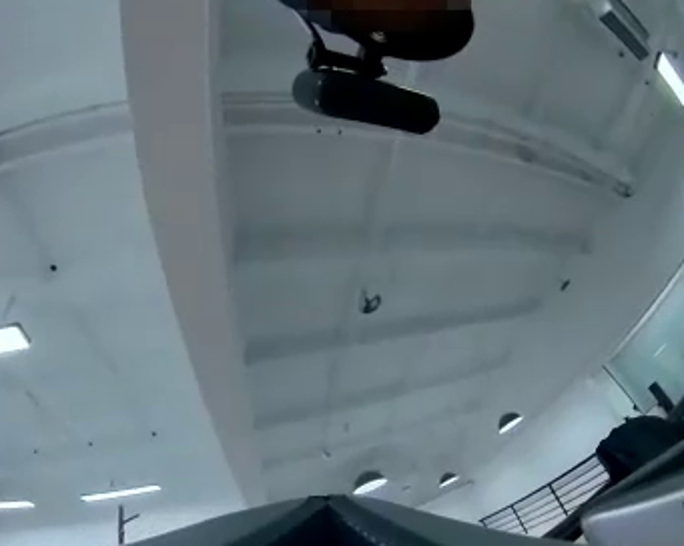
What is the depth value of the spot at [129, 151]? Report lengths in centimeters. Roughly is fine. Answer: 182 cm.
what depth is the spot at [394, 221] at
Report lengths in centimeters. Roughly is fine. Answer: Its depth is about 289 cm.
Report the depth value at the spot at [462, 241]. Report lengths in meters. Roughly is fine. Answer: The depth is 3.30 m.
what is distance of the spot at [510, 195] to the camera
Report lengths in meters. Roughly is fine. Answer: Around 3.17 m.
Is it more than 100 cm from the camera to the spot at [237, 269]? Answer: Yes.
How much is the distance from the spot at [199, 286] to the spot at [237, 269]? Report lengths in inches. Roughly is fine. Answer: Roughly 65 in.
